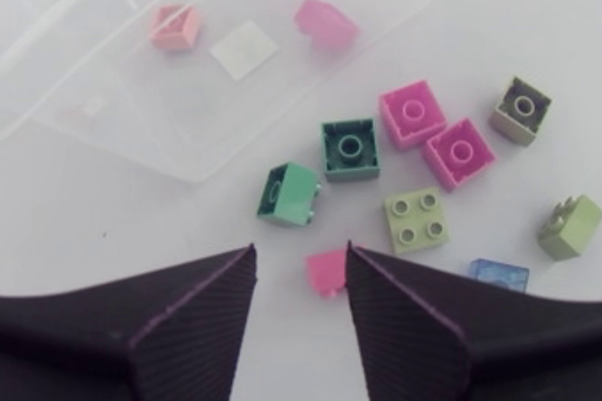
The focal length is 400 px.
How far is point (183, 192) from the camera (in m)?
0.257
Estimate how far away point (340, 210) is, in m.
0.237
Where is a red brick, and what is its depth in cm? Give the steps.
Pixel: (329, 272)
Endpoints: (325, 252), (325, 297)
Size in the image = 297 - 252 = 45 px
Actual size: about 2.3 cm
Depth = focal length * actual size / size in the image = 400 * 2.3 / 45 = 20.4 cm
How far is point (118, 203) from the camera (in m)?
0.263
